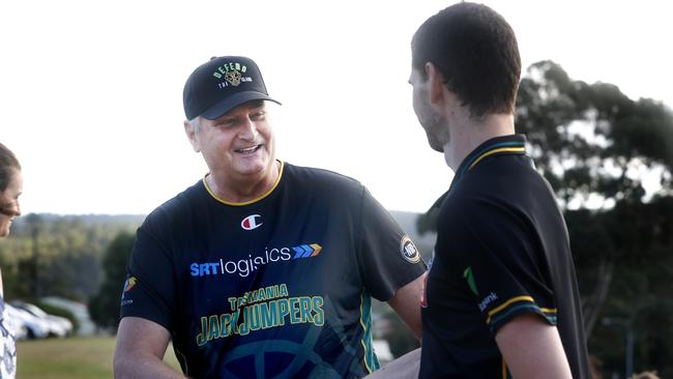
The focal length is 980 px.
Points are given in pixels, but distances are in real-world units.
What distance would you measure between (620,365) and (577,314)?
43693 mm

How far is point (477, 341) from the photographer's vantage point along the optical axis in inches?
103

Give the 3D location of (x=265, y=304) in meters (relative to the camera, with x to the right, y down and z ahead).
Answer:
(-0.31, 0.50, 4.26)

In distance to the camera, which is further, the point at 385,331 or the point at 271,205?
the point at 385,331

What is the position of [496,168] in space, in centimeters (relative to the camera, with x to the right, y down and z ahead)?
(42, -6, 258)

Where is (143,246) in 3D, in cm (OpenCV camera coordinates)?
(-87, 26, 442)

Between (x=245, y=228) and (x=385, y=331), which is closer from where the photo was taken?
(x=245, y=228)

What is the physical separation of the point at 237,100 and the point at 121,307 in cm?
107

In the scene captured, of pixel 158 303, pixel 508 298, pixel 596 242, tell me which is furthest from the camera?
pixel 596 242

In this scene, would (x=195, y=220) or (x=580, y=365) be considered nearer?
(x=580, y=365)

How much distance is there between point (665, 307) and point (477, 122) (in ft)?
125

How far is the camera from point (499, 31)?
8.70 feet

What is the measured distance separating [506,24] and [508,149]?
0.35m

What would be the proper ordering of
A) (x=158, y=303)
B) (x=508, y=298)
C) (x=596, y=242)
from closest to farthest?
(x=508, y=298) < (x=158, y=303) < (x=596, y=242)

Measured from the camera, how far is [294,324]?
4.23 meters

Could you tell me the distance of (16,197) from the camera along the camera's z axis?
479 centimetres

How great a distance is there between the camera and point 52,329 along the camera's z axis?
63000 millimetres

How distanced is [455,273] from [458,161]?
0.33 meters

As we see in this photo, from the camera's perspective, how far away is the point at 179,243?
4379mm

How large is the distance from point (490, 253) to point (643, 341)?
4042 centimetres

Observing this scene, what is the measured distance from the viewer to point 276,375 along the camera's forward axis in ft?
13.8

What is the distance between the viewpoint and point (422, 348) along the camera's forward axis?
2.77 metres

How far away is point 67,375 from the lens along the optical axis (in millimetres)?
39156
